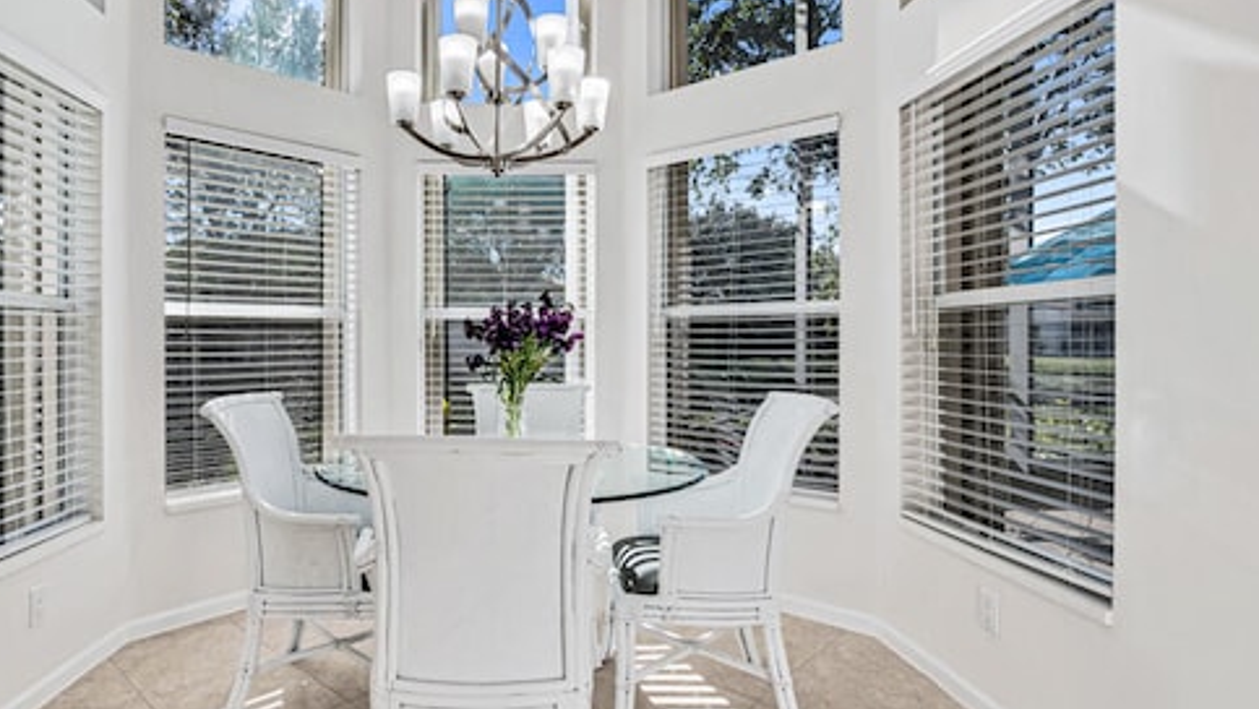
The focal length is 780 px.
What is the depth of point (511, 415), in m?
2.746
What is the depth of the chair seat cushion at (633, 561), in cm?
241.2
